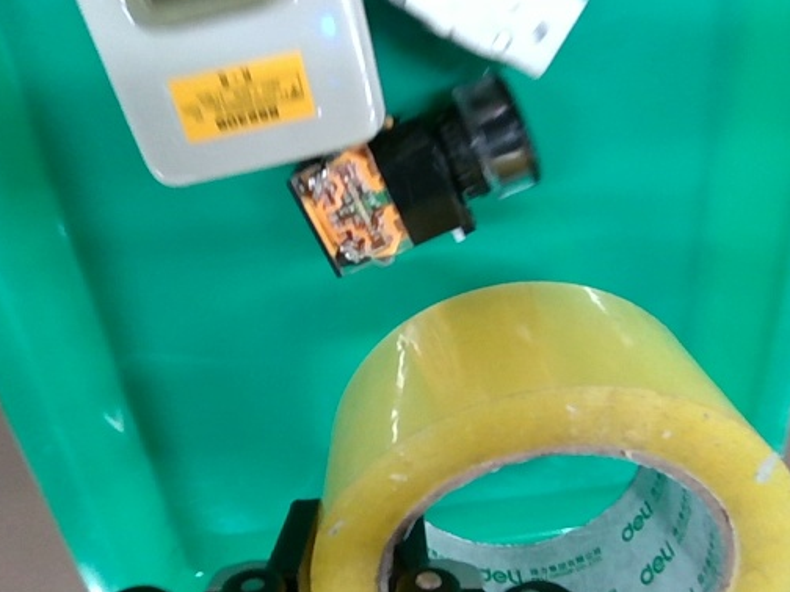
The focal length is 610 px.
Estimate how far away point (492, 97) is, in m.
0.161
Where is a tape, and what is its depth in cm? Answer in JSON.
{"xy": [565, 473], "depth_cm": 25.6}
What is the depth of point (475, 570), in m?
0.156
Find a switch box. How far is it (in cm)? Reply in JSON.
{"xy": [209, 39], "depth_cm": 12.8}
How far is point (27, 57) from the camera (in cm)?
16.9
